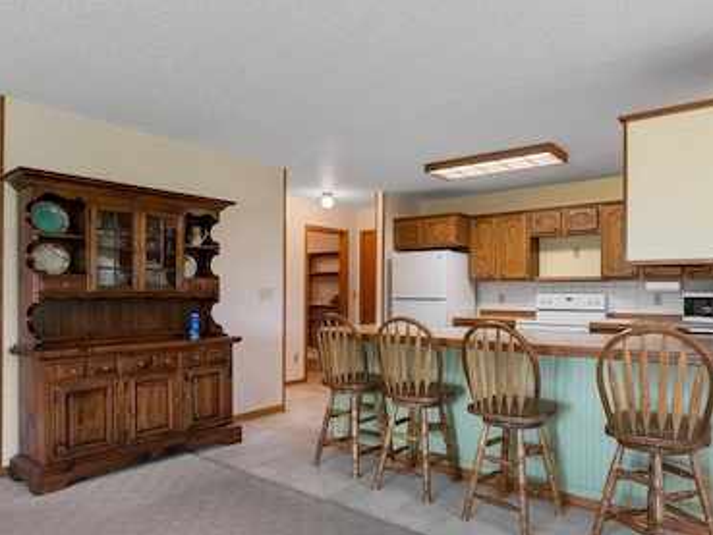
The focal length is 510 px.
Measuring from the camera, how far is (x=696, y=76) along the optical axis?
2.81 metres

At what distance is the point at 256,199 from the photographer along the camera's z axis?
4.98m

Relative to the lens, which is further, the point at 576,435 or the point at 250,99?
the point at 250,99

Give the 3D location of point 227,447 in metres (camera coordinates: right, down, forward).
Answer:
(-0.96, 1.37, 3.95)

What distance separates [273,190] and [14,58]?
2.37m

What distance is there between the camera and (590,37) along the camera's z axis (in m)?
2.46

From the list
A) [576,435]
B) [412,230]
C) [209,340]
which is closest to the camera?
[576,435]

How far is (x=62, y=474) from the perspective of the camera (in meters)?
3.18

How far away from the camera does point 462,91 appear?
3.21m

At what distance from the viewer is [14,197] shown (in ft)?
11.7

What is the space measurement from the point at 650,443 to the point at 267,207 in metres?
3.96

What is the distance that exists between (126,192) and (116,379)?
1253 mm

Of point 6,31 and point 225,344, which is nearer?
point 6,31

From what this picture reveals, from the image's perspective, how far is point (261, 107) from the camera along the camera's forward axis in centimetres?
359

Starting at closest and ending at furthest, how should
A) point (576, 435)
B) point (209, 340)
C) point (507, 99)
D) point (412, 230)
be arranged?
point (576, 435) → point (507, 99) → point (209, 340) → point (412, 230)

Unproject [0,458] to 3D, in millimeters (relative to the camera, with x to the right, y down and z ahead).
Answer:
(-2207, 1220, 3446)

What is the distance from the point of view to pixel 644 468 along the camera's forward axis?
2419mm

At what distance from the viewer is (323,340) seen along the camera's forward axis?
3402 millimetres

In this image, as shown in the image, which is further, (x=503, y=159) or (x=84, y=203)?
(x=503, y=159)

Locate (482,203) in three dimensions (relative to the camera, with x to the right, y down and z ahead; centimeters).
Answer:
(159, -78, 628)

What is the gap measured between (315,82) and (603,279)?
365 centimetres

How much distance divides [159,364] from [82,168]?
1.47 metres

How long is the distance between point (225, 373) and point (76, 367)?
105 centimetres
